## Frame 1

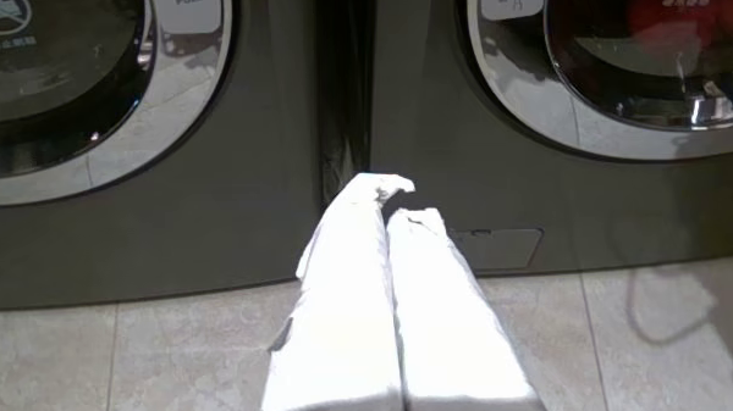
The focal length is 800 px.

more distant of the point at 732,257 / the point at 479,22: the point at 732,257
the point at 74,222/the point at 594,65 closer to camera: the point at 594,65
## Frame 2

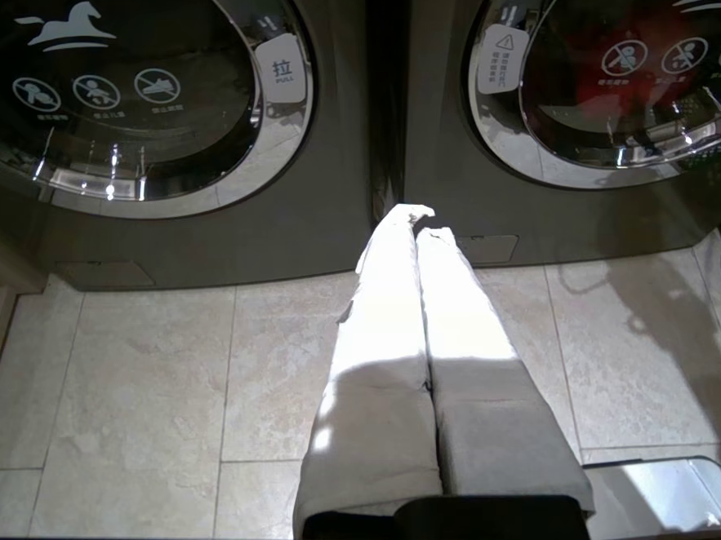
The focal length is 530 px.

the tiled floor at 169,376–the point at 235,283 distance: 235 millimeters
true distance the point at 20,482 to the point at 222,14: 949 millimeters
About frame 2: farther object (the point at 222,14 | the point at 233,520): the point at 233,520
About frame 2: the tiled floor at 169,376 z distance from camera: 1106 millimeters
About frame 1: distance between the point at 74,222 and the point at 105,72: 266 millimeters
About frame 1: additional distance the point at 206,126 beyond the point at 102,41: 120 millimeters
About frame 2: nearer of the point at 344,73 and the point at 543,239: the point at 344,73
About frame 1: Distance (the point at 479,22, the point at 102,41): 332 millimeters
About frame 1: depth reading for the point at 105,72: 747 millimeters
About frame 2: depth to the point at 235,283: 1173 millimeters
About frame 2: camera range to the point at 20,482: 1020 millimeters
